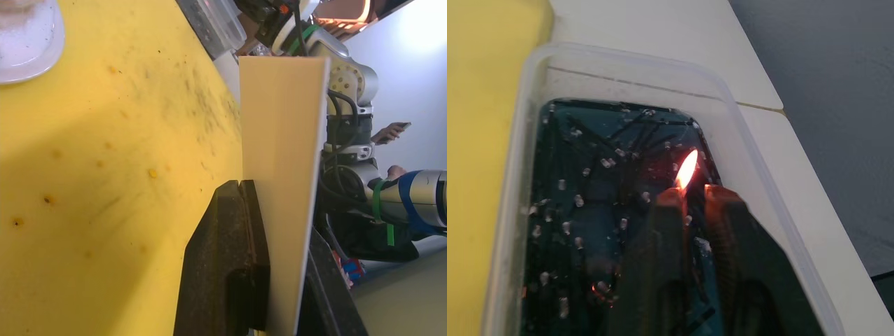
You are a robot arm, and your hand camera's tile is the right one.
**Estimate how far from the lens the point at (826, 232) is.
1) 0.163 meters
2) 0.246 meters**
2)

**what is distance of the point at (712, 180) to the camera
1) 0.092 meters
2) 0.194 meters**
2)

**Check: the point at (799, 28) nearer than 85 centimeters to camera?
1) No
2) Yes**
2)

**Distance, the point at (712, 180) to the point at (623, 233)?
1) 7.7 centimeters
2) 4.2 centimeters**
1)

